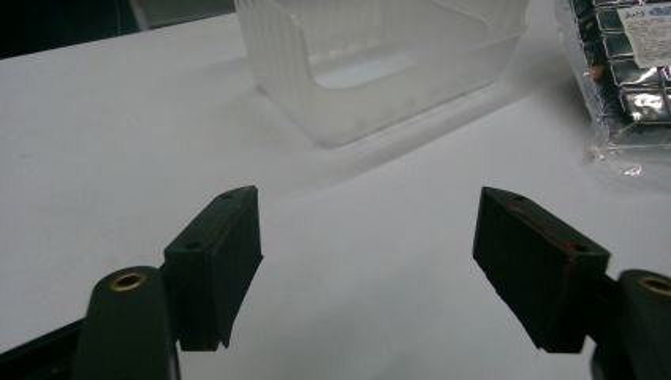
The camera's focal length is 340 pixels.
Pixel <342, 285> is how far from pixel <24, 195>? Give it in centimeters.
Approximately 21 cm
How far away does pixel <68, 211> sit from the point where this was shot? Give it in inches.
Approximately 8 in
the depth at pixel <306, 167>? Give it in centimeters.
Approximately 24 cm
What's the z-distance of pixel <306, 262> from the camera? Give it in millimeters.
Approximately 191 mm
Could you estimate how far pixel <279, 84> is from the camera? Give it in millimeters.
Approximately 262 mm
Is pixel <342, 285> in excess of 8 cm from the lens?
Yes
